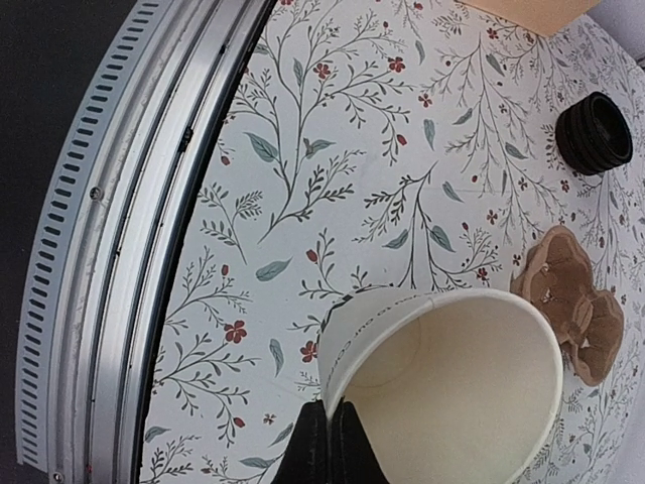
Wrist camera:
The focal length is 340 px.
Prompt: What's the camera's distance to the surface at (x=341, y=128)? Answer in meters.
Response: 0.29 meters

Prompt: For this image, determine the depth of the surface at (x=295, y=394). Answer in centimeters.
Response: 26 centimeters

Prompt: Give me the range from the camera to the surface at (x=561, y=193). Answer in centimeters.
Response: 34 centimeters

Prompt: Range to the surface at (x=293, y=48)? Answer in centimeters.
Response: 28 centimeters

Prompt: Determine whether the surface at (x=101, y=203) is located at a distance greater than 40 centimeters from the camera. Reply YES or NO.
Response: NO

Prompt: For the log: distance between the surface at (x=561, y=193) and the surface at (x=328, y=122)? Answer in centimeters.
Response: 29 centimeters

